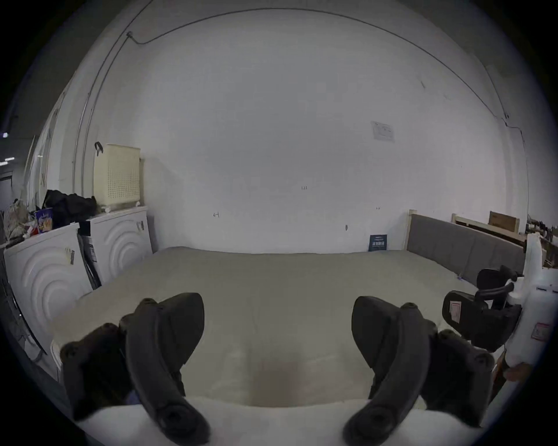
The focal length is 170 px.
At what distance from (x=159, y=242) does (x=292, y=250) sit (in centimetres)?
115.3

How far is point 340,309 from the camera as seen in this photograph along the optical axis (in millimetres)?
542

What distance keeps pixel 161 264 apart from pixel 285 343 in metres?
0.849

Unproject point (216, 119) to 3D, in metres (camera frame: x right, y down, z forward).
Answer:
(-0.471, -0.788, 1.027)

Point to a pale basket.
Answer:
(116, 178)

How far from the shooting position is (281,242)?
118.4cm

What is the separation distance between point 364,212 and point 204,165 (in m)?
1.250

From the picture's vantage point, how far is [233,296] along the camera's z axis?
0.622 meters

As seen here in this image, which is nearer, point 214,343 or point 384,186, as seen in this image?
point 214,343

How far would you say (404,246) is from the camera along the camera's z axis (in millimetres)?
1136

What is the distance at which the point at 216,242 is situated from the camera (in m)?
1.188

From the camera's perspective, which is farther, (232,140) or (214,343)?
(232,140)

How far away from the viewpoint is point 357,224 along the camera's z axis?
3.818ft

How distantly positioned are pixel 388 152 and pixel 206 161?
1.417 meters

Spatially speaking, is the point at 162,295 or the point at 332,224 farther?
the point at 332,224

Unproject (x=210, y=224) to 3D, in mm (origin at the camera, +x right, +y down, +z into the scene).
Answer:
(-517, 2, 1167)

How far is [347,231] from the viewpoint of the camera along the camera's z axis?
117.2 centimetres

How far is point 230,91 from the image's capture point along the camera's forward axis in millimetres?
982
